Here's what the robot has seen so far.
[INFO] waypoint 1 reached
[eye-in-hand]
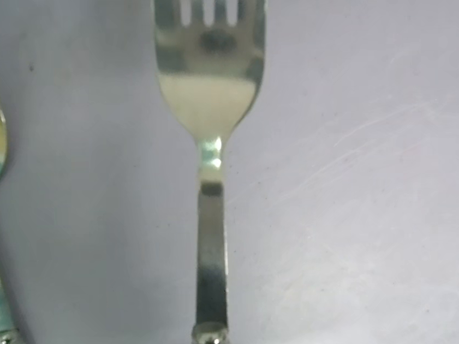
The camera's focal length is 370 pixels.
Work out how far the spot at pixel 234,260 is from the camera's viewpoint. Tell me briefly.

The depth is 0.128 m.

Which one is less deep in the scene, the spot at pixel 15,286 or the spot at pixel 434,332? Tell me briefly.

The spot at pixel 15,286 is in front.

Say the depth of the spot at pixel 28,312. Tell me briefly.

Approximately 0.119 m.

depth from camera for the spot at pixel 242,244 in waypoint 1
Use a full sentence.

The spot at pixel 242,244 in waypoint 1 sits about 0.128 m away.

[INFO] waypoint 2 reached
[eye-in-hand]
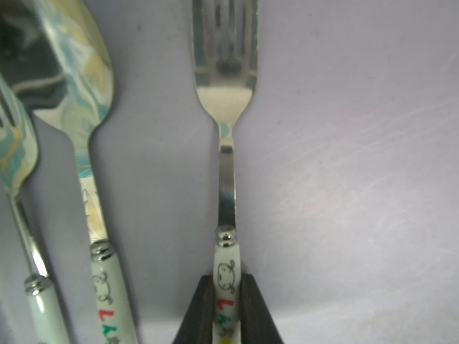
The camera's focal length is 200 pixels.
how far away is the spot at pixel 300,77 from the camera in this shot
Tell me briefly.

Depth: 0.077 m.

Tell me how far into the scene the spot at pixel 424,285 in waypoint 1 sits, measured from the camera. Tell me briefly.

It's about 0.138 m away.

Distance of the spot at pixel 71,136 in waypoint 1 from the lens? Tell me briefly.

Somewhere near 0.118 m.

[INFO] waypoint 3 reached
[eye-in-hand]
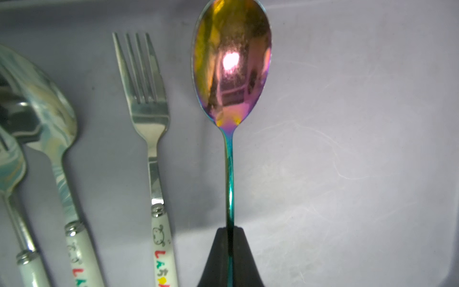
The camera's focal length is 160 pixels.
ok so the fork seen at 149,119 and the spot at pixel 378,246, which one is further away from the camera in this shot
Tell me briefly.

That would be the spot at pixel 378,246.

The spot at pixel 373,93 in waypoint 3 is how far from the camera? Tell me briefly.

Somewhere near 0.119 m.

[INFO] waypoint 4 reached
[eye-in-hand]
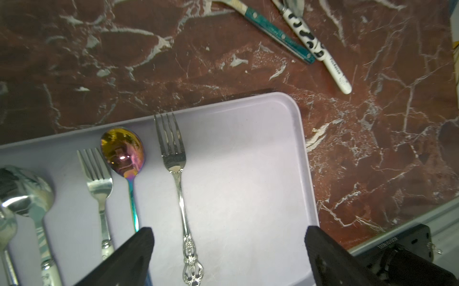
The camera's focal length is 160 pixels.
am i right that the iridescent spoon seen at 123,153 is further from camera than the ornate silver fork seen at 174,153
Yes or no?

no

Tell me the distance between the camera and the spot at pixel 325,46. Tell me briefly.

Around 0.248 m.

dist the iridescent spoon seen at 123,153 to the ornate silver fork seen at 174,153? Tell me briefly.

approx 0.051 m

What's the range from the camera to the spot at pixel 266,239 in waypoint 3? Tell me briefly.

About 0.128 m.

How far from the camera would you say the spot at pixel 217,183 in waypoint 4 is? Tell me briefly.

I'd estimate 0.208 m.

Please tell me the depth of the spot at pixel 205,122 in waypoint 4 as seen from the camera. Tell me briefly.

About 0.203 m.

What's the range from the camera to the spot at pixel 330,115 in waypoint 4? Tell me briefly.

It's about 0.253 m away.

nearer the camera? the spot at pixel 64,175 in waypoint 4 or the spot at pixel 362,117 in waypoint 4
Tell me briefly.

The spot at pixel 64,175 in waypoint 4.

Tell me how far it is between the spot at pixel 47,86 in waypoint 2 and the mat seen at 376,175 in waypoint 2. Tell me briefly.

Approximately 0.127 m.

